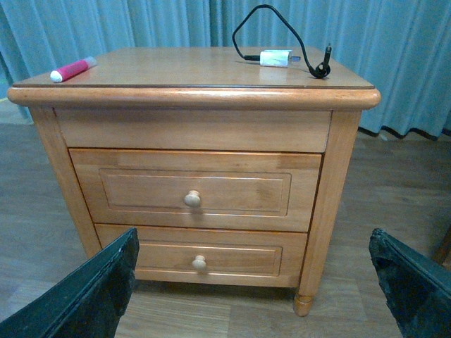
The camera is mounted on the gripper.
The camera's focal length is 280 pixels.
The distance separating the round knob at x=193, y=197 from the fingertips is 32.7 cm.
Moving straight along its axis, the tool tip reaches the level of the short bright pink marker after 33.9 cm.
The forward offset of the drawer at x=246, y=190 from the gripper's fingertips along the gripper's pointing direction is 28.3 cm.
The off-center distance of the short bright pink marker from the gripper centerline is 23.2 cm to the left.
